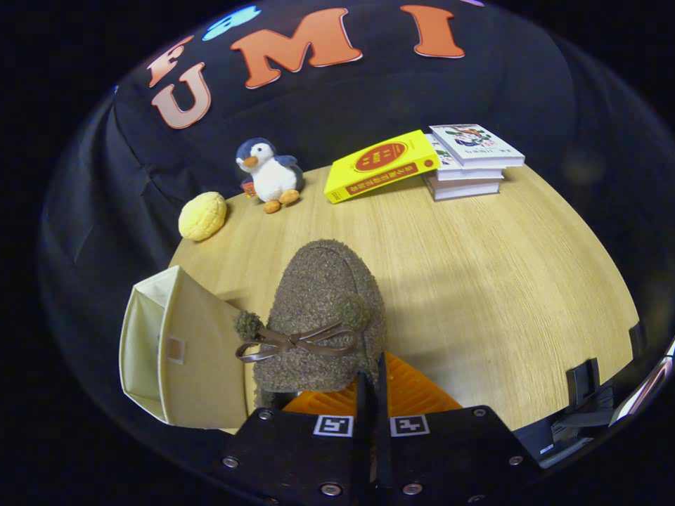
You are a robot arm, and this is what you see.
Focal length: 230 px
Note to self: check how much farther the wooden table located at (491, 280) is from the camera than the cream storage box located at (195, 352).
~5.7 centimetres
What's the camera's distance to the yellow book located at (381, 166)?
~45.4 centimetres
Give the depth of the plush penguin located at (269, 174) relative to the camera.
~53.9 centimetres
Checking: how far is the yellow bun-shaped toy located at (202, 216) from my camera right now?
~56.9 centimetres
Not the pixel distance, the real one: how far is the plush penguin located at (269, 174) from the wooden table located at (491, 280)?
~54.9 centimetres
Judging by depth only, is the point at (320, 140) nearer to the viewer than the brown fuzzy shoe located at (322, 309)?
No
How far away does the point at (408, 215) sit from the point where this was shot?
~43.2 centimetres
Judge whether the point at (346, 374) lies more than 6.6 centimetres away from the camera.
Yes
